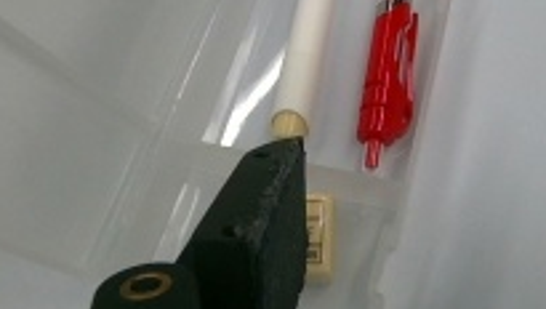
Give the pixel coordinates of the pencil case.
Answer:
(22, 89)

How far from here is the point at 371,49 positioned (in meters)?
0.182

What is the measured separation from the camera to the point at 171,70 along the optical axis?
0.206 m

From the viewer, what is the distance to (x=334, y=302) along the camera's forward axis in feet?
0.532

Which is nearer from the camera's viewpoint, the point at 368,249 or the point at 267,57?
the point at 368,249

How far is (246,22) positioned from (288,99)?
4.7cm

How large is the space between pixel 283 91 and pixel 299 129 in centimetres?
1.3

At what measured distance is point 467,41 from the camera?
18.8 cm

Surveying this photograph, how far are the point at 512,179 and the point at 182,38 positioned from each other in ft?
0.401

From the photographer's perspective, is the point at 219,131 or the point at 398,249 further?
the point at 219,131

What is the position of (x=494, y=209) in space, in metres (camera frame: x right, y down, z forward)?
(0.065, 0.016, 0.163)

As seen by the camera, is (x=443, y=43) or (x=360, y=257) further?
(x=443, y=43)

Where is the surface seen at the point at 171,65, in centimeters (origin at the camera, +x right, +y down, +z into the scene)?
(-3.3, -3.1, 20.7)

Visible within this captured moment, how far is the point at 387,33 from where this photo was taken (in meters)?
0.181

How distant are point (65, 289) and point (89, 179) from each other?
1.29 inches

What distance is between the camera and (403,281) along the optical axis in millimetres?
160

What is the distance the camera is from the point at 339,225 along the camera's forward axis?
17.1 cm

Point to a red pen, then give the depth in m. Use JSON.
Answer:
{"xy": [392, 25], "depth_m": 0.182}

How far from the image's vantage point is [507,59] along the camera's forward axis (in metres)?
0.182
